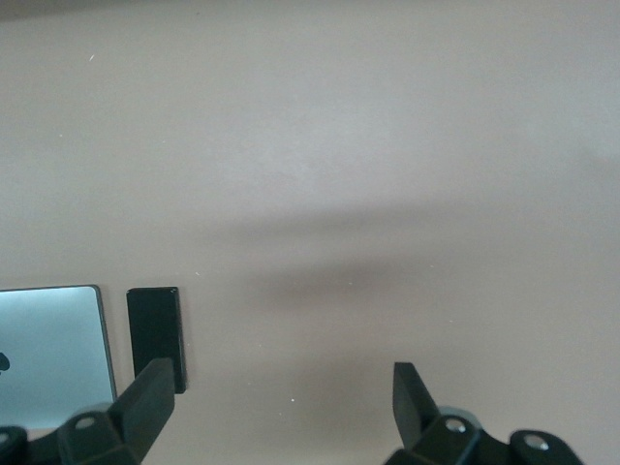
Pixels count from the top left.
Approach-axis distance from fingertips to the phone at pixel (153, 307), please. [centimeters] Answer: 35.8
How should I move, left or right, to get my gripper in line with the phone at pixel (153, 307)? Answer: left
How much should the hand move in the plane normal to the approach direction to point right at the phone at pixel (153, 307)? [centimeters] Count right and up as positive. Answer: (-21.0, -8.6)
